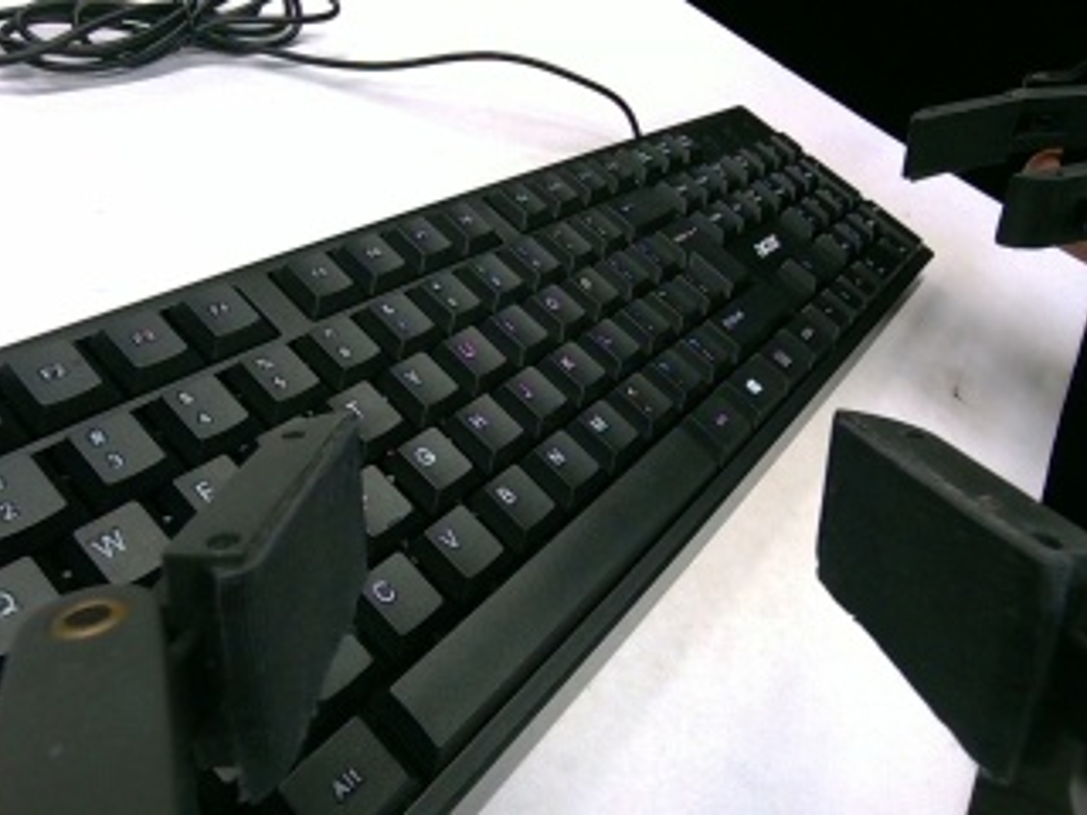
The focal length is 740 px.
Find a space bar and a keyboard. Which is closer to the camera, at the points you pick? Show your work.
Space bar: at (450, 691), depth ≈ 13.9 cm
Keyboard: at (575, 331), depth ≈ 22.2 cm
Compare the depths: 13.9 < 22.2
Closer to the camera: space bar
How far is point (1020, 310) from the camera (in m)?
0.39
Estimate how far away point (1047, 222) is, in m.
0.23
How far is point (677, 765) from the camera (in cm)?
16.4
